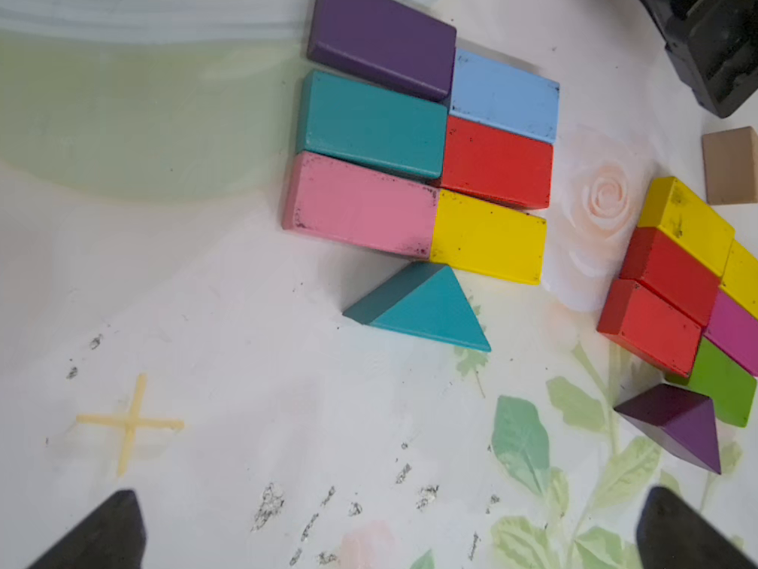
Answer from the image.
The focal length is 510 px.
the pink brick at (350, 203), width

around 2.9 cm

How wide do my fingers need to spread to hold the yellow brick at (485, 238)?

around 3.0 cm

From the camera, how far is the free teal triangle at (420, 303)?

around 19.3 cm

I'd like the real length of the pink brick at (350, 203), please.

around 6.1 cm

